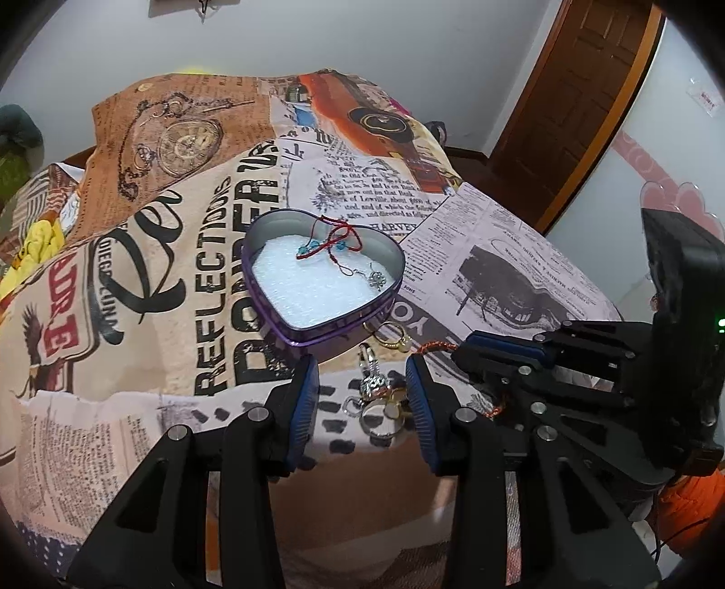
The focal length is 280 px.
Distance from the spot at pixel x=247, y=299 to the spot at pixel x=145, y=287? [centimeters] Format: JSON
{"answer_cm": 10.1}
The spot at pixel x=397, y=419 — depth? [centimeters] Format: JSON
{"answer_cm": 12.8}
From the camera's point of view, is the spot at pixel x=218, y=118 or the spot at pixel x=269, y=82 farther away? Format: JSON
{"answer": "spot at pixel x=269, y=82"}
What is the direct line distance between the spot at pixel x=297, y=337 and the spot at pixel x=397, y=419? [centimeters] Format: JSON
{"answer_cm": 6.3}
